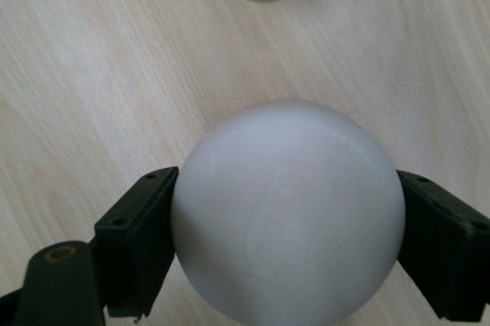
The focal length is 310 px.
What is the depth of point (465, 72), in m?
0.142
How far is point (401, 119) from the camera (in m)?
0.145
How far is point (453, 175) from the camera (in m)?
0.149
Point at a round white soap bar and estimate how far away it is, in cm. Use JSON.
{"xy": [290, 205], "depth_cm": 7.1}
